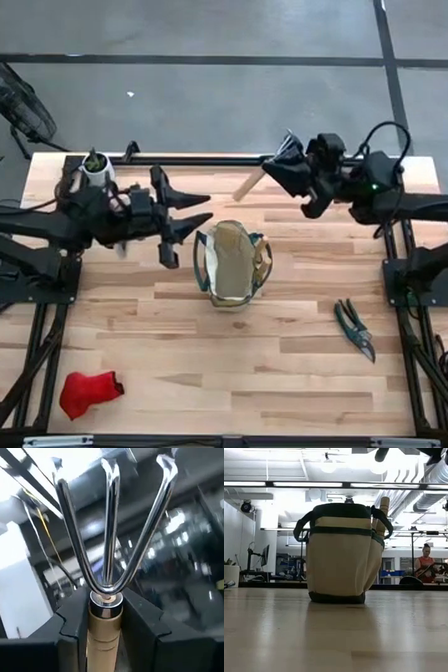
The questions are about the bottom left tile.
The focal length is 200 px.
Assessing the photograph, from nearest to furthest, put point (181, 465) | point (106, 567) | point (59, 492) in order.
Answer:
point (59, 492), point (106, 567), point (181, 465)

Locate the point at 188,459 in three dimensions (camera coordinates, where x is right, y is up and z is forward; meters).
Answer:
(1.245, 1.663, 3.490)

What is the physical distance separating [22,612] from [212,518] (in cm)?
373.2

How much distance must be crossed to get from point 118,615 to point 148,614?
19mm

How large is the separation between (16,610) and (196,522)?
3.571 m

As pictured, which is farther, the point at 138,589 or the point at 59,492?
the point at 138,589

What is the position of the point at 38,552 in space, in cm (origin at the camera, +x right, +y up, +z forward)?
(-142.1, 13.8, 373.8)

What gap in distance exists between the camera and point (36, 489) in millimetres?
1754

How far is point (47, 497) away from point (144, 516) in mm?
2088

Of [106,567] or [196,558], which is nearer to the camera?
[106,567]

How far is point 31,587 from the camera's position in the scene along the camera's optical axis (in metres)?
3.576

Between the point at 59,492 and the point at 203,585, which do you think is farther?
the point at 203,585

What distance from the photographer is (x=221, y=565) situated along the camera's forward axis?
11.862 feet

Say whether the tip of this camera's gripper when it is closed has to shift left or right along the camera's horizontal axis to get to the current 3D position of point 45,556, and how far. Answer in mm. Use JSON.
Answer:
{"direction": "left", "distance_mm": 1260}

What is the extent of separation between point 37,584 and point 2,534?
3.935 feet

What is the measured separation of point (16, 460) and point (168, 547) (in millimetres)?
2931

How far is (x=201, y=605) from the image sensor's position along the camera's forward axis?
3.631m

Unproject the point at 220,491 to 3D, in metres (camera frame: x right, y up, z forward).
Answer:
(1.718, 1.091, 3.440)

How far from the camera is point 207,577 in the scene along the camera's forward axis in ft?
11.954

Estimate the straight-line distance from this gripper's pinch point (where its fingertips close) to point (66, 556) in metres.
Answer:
3.659

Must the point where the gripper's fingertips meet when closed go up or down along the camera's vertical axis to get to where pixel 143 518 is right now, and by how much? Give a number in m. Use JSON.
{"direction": "up", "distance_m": 0.758}

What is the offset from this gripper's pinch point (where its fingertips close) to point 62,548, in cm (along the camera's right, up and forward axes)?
(-92.2, 22.1, 356.6)

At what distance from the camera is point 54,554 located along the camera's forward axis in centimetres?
369.2

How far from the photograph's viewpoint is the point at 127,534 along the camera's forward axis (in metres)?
3.681

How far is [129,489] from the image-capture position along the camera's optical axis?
363.4cm

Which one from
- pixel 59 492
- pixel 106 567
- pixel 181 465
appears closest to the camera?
pixel 59 492

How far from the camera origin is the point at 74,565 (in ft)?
11.973
